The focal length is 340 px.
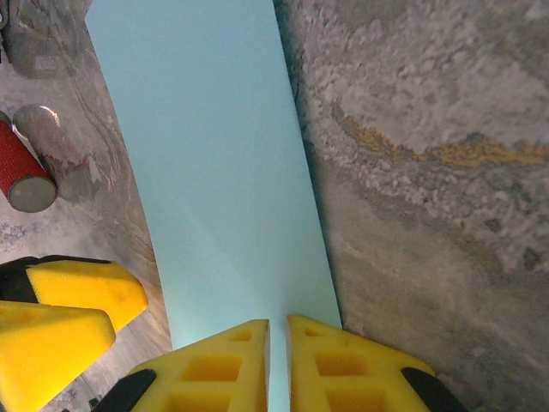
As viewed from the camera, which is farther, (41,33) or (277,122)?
(41,33)

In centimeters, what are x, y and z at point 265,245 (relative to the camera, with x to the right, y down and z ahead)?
(-0.3, 1.1, 9.5)

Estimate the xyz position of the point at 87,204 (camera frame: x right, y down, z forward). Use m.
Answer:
(-0.139, -0.001, 0.245)

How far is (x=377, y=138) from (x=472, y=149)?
1.6 centimetres

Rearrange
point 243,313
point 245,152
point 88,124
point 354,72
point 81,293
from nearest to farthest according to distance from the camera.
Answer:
point 354,72 < point 245,152 < point 243,313 < point 81,293 < point 88,124

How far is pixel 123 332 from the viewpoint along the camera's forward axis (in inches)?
10.09

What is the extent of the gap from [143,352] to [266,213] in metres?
0.189

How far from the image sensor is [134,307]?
0.170 metres

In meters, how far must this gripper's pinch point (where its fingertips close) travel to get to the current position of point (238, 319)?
0.028

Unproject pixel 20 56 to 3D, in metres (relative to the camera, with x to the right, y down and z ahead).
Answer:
(-0.227, -0.133, 0.295)

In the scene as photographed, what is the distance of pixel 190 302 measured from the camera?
0.145 m

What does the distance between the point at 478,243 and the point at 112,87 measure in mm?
155

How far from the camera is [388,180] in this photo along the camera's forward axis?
0.207ft

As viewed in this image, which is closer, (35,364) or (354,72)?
(354,72)

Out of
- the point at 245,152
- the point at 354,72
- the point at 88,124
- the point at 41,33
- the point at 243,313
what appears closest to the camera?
the point at 354,72

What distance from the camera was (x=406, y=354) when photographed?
68 millimetres

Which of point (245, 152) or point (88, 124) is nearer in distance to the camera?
point (245, 152)

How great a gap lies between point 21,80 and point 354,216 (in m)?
0.381

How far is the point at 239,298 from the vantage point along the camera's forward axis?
0.371ft

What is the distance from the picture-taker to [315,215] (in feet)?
0.256

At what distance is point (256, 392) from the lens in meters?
0.060

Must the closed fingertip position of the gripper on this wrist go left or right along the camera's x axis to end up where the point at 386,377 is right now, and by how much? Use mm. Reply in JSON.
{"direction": "right", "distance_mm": 19}

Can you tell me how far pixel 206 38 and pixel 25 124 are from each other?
380mm

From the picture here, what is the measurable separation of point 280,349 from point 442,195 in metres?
0.072

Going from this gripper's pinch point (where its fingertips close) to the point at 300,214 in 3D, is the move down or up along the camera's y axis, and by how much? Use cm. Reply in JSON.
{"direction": "up", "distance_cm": 3.4}

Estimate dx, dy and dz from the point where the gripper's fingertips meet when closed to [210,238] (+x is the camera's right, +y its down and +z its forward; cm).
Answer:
(-2.4, -2.4, 2.4)

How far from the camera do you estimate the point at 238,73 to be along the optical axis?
0.086 metres
